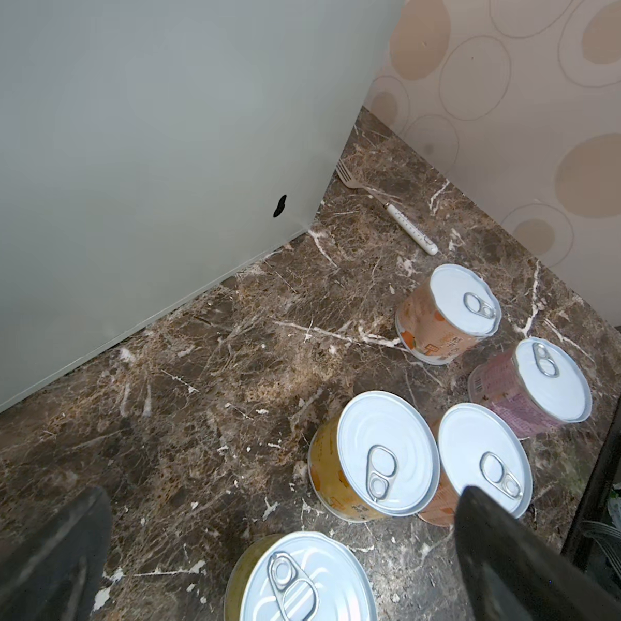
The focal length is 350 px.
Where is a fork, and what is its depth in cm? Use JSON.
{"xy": [345, 175], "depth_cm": 47.5}
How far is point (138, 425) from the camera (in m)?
0.26
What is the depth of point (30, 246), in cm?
16.5
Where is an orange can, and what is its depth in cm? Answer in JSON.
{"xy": [448, 313], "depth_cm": 31.1}
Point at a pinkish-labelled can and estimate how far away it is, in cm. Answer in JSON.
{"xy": [531, 384], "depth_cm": 29.7}
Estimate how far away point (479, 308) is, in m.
0.33
